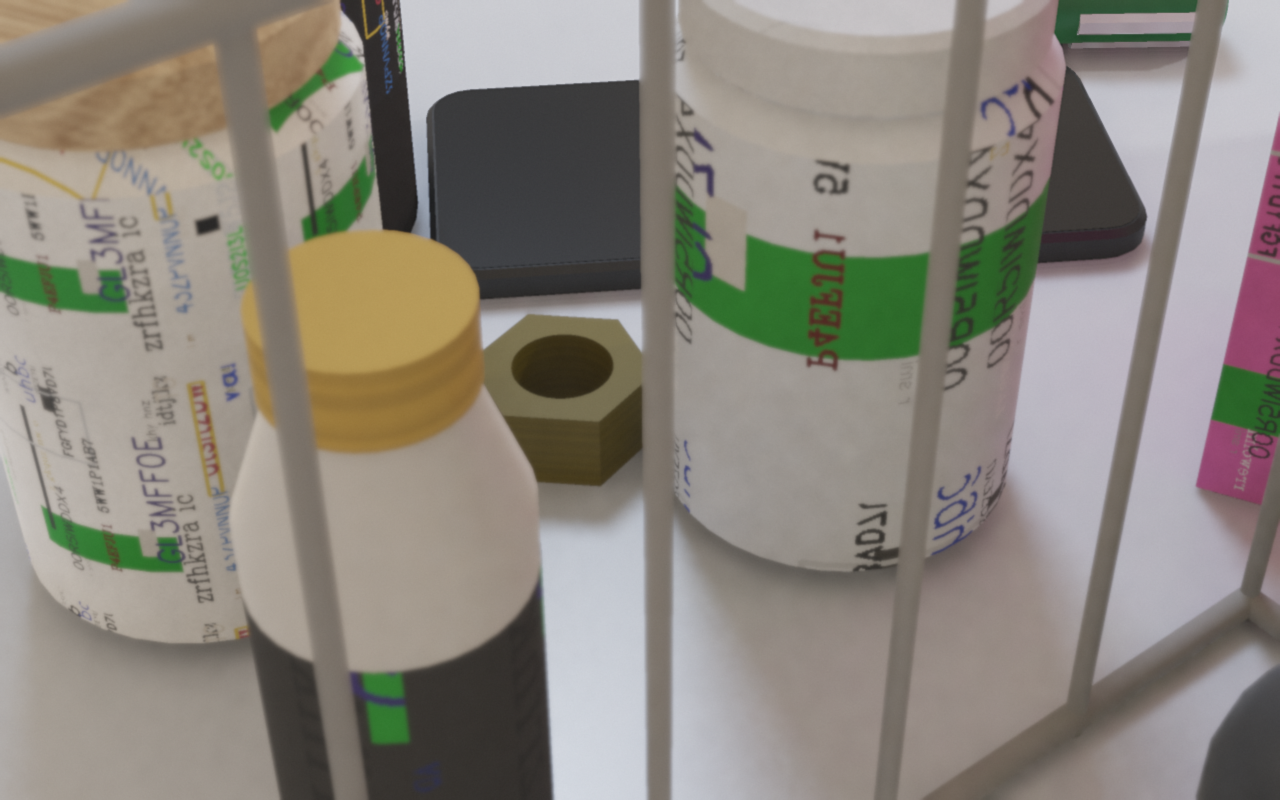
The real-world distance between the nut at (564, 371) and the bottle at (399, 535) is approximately 15.8 centimeters.
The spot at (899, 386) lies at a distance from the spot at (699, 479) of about 4.8 centimeters.
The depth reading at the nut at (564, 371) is 41.8 centimeters.
